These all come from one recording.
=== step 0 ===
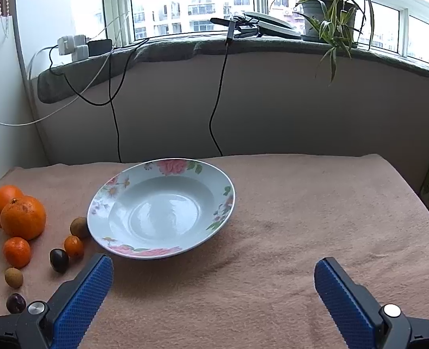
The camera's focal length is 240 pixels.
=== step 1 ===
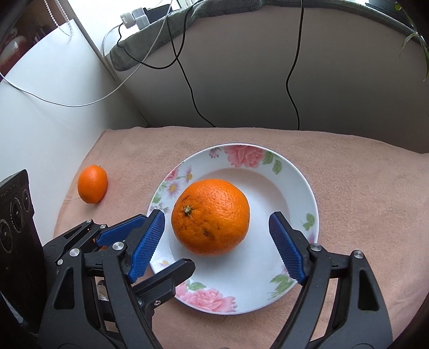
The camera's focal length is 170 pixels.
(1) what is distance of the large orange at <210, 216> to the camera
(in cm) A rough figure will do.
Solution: 12 cm.
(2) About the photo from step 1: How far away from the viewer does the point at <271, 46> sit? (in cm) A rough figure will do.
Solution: 22 cm.
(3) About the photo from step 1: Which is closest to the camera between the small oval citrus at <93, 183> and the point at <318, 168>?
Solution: The point at <318, 168>.
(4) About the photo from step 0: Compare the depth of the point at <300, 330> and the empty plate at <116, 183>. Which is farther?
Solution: The empty plate at <116, 183>.
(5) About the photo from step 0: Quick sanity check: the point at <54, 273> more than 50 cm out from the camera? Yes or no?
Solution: No.
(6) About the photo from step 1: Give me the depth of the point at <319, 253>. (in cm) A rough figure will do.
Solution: 6 cm.
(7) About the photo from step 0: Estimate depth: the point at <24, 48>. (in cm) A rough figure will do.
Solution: 43 cm.
